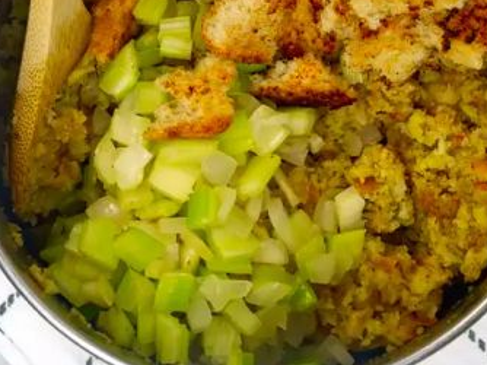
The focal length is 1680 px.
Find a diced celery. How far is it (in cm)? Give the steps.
Location: (185, 151)
Edge pixels: (155, 154), (216, 148)
Size in pixels = sqrt((216 - 155)^2 + (154 - 148)^2) = 61 px
Physical size ≈ 1.9 cm
Distance = focal length * physical size / size in pixels = 1680 * 1.9 / 61 = 52.3 cm
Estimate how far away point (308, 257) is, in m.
0.516
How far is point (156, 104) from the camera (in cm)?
51.4
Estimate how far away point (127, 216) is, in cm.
51.8
